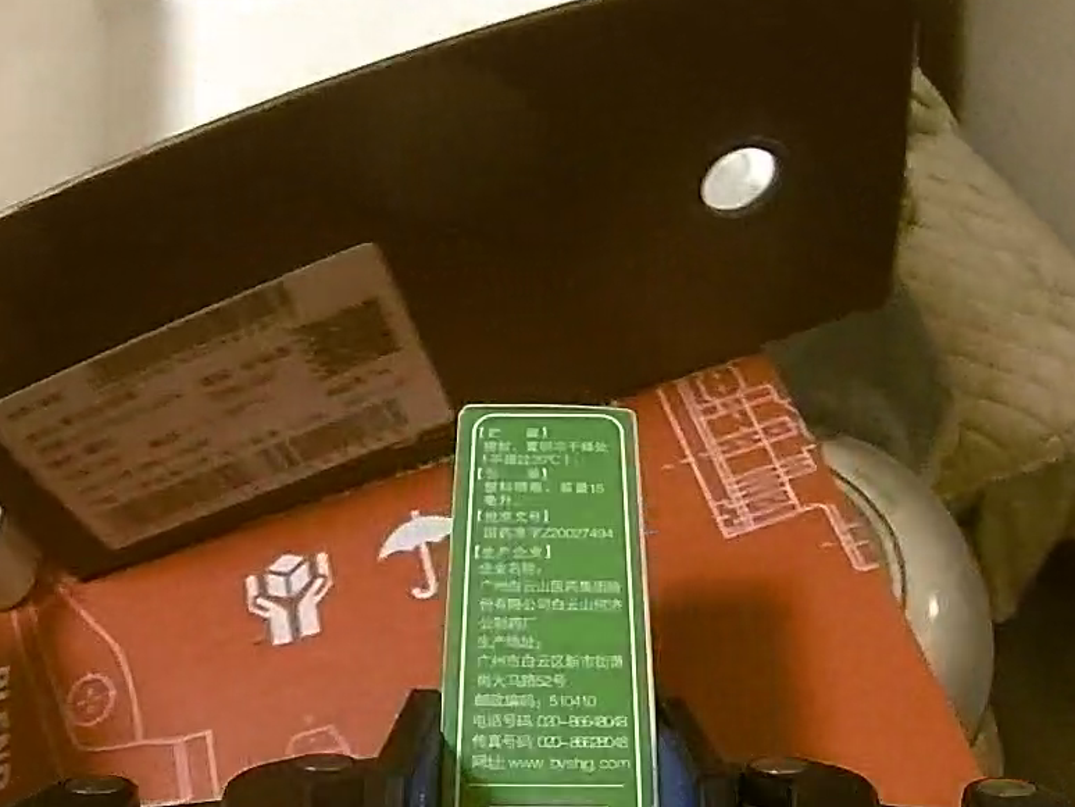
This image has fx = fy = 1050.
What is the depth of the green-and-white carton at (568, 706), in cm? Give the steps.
Actual size ≈ 2.7 cm
Opposite edges: (442, 706), (654, 706)
Apparent size = 654 − 442 = 212 px
Distance = focal length × actual size / apparent size = 1050 × 2.7 / 212 = 13.4 cm
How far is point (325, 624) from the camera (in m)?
0.252
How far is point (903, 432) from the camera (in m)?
0.593
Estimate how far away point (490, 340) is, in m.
0.244
